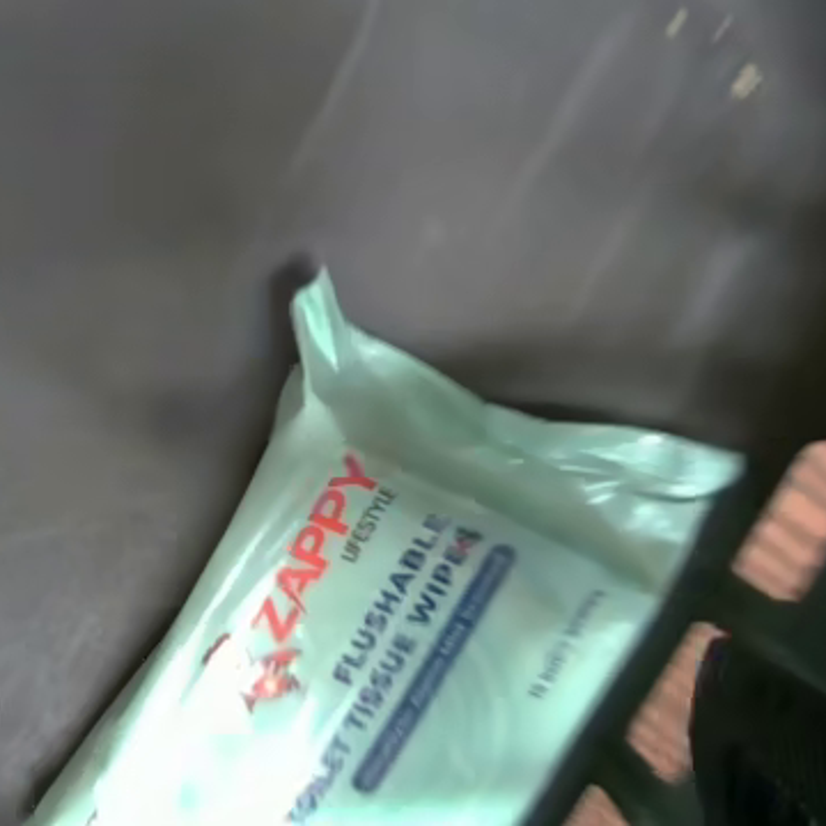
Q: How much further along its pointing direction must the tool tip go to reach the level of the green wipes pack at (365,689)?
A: Roughly 1.0 inches.
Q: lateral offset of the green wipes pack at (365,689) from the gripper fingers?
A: Maybe 0.3 inches to the right.
